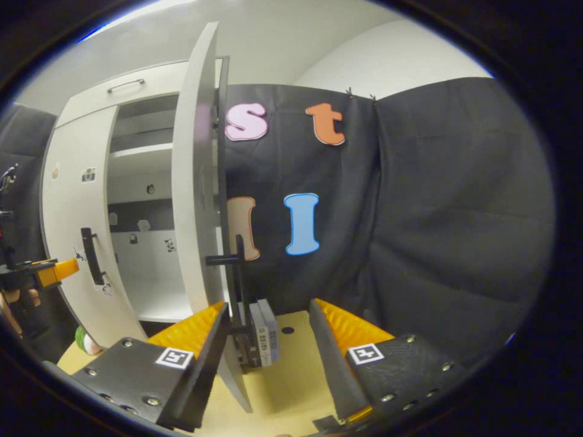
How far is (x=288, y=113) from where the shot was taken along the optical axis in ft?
1.900

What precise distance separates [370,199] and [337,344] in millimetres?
619

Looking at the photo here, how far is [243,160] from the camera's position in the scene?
552 mm

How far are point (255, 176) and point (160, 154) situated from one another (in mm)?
317

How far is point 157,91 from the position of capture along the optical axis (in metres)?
0.205

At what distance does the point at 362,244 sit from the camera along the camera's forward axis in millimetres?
635

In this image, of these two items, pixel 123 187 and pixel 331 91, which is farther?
pixel 331 91

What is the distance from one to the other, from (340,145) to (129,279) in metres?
0.797

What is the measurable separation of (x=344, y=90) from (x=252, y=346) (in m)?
1.109

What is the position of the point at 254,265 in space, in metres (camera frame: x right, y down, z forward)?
(-0.112, 0.166, 0.579)

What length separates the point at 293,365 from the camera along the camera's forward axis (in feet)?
1.233

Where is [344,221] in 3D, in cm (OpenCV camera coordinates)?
(16.9, 0.9, 61.1)

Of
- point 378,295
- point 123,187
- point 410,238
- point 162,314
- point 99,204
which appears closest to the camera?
point 99,204

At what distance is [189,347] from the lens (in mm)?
65

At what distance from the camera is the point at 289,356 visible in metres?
0.412

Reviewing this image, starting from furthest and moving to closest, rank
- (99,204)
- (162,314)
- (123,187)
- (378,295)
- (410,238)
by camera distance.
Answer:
(378,295) → (410,238) → (123,187) → (162,314) → (99,204)

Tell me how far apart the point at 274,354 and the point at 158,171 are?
1.992 ft

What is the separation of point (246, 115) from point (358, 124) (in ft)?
1.330

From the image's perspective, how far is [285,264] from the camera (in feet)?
1.961

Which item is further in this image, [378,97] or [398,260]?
[378,97]

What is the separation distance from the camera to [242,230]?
560mm

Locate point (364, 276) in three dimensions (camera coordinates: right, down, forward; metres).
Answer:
(0.268, 0.233, 0.644)

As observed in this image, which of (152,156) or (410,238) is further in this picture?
(410,238)
